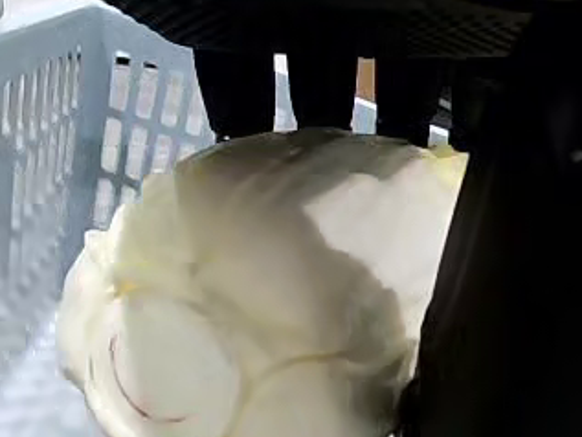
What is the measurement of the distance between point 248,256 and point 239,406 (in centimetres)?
2.2

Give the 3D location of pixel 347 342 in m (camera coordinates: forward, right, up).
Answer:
(0.084, 0.009, -0.019)

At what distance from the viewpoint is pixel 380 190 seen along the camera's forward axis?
0.337 feet

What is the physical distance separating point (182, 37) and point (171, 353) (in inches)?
1.86

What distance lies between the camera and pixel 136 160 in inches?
14.35

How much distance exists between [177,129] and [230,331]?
283 millimetres

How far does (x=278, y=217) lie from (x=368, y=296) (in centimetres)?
2.0

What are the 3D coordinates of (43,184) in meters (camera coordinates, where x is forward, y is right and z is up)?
(0.309, -0.125, 0.018)

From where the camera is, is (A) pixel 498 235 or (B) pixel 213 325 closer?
(A) pixel 498 235

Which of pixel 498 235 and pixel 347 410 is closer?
pixel 498 235

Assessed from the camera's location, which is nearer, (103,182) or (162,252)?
(162,252)

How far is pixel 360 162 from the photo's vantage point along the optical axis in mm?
107

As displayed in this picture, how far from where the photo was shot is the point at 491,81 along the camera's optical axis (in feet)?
0.243

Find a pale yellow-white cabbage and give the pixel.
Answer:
[250, 322]

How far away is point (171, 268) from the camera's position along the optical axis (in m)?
0.094

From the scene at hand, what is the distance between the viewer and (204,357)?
87 mm

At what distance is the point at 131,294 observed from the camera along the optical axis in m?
0.096

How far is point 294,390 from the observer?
8.3 cm
